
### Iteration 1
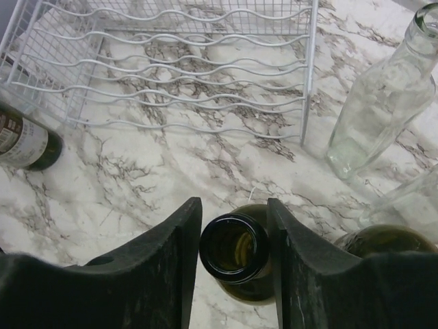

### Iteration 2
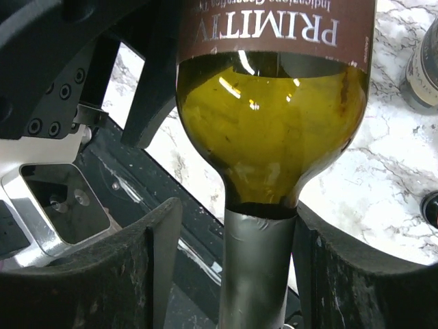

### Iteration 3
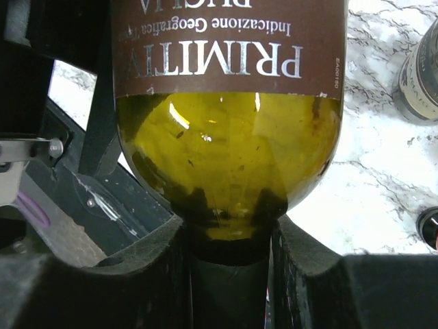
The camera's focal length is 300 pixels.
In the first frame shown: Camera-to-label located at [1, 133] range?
Somewhere near 39.5 centimetres.

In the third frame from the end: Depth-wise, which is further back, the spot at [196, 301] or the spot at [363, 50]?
The spot at [363, 50], by depth.

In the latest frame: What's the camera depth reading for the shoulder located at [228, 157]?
It's about 7.3 centimetres away.

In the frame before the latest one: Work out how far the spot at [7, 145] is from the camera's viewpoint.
12.3 centimetres.

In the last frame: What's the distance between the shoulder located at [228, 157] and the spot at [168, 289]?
approx 4.0 centimetres

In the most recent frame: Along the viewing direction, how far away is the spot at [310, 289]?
That's 4.7 centimetres.

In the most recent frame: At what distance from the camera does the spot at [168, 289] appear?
It's about 8.2 centimetres away.

